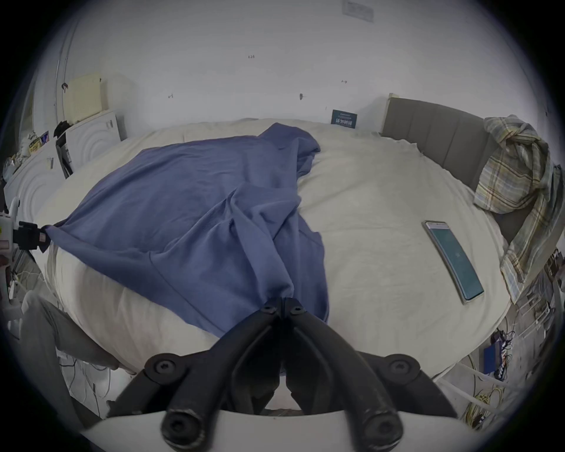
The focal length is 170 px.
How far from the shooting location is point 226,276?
0.467ft

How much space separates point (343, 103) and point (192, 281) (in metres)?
1.244

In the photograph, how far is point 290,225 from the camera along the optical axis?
7.52 inches

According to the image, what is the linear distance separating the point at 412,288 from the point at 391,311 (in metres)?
0.047

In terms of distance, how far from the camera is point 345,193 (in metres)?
0.267

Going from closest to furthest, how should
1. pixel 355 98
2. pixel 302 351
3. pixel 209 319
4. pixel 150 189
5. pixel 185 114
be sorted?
pixel 302 351, pixel 209 319, pixel 150 189, pixel 355 98, pixel 185 114

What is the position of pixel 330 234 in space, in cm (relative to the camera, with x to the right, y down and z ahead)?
(6.0, 1.1, 20.1)

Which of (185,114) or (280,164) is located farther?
(185,114)

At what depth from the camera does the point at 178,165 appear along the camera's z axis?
1.023 ft

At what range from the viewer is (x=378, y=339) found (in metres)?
0.114

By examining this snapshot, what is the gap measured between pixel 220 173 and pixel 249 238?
7.30 inches

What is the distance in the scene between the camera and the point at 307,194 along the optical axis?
26.0 cm

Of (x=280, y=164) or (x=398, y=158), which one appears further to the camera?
(x=398, y=158)

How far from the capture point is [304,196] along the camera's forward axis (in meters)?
0.256

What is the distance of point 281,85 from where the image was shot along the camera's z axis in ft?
2.727

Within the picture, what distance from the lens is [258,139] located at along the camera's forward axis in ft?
1.331

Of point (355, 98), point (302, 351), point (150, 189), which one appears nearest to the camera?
point (302, 351)

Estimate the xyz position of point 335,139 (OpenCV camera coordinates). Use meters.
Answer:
(0.188, -0.308, 0.525)

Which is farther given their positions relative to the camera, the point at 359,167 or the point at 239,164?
the point at 359,167

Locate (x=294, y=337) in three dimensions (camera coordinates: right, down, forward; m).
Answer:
(0.006, 0.055, 0.072)

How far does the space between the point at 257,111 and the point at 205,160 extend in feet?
2.925

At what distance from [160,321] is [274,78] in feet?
4.084

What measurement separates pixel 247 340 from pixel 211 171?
11.75 inches
